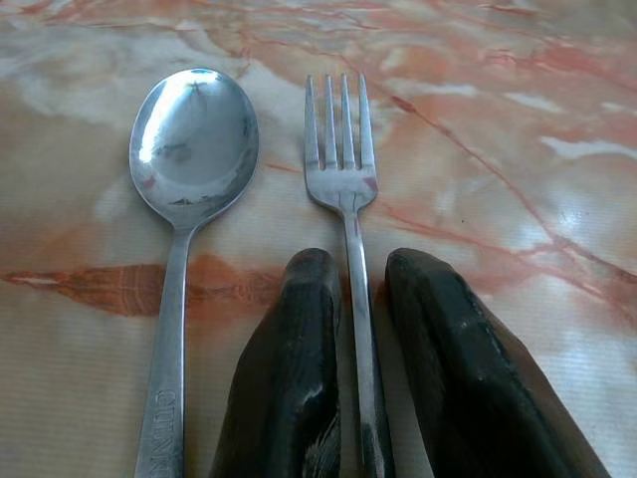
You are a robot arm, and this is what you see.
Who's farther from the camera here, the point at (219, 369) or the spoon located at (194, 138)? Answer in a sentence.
In this photo, of the point at (219, 369) and the spoon located at (194, 138), the more distant one is the spoon located at (194, 138).

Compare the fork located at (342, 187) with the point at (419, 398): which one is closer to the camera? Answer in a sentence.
Comparing how far the fork located at (342, 187) and the point at (419, 398) are from the camera, the nearer is the point at (419, 398).

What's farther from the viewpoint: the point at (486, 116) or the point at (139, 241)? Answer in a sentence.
When the point at (486, 116) and the point at (139, 241) are compared by camera distance, the farther is the point at (486, 116).

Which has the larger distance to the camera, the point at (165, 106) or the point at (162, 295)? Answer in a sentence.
Comparing the point at (165, 106) with the point at (162, 295), the object at greater depth is the point at (165, 106).

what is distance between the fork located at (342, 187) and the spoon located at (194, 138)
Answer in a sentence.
The actual distance between the fork located at (342, 187) and the spoon located at (194, 138) is close to 44 mm.

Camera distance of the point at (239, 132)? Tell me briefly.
The point at (239, 132) sits 116 mm from the camera.

